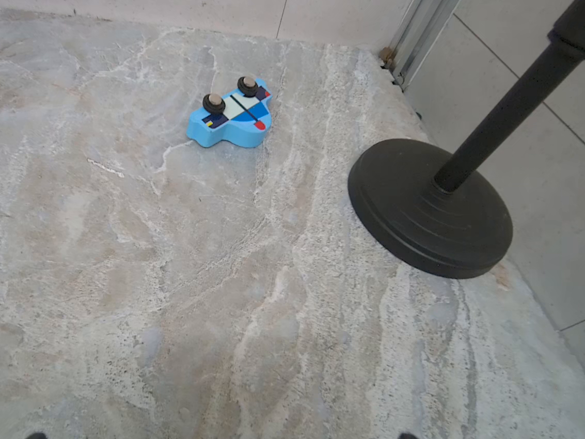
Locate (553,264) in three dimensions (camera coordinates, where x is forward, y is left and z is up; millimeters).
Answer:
(315, -193, -35)

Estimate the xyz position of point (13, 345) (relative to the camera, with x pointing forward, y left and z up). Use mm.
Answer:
(135, 130, -55)

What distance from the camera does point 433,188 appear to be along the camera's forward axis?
277 mm

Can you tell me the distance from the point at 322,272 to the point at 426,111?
0.953ft

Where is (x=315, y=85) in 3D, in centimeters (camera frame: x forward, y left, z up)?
(35.7, -1.7, 11.7)

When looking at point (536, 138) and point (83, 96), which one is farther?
point (536, 138)

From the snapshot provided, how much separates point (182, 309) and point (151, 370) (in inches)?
1.34

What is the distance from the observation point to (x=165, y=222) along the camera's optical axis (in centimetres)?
20.6

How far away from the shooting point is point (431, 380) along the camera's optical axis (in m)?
0.205

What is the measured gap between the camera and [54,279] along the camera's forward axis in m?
0.160

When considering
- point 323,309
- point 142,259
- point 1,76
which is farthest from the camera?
point 1,76

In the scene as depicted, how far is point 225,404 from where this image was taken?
0.157 metres

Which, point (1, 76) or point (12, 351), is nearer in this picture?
point (12, 351)

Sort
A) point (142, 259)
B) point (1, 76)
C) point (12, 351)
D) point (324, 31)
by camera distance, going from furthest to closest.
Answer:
point (324, 31)
point (1, 76)
point (142, 259)
point (12, 351)

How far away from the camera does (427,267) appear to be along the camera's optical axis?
25.2 centimetres

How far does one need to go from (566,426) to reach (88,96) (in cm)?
36.3

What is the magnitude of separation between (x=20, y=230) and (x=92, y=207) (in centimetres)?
4.1

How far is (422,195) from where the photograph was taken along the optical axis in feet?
0.886

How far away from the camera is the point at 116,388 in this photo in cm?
14.2

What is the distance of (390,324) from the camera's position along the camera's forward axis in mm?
218

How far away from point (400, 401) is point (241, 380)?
8.4 cm

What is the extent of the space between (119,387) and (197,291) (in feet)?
0.201

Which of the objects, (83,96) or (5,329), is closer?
(5,329)
